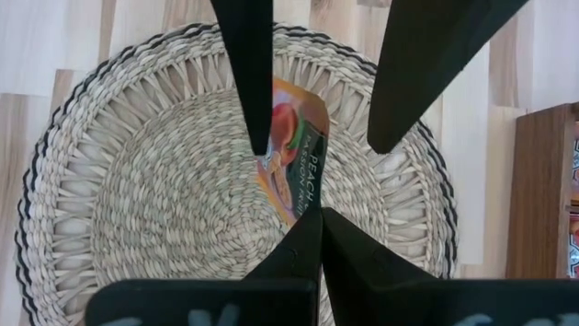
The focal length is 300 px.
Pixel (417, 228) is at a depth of 0.26m.
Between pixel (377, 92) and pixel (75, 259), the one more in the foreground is pixel (377, 92).
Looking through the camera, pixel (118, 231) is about 0.25m away.
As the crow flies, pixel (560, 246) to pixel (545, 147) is 0.08m.
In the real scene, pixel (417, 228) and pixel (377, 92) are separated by 0.20m, point to point.
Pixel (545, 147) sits 0.24m from the camera.
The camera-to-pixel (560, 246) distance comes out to 0.22m.
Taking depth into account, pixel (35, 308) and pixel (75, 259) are 0.05m apart.
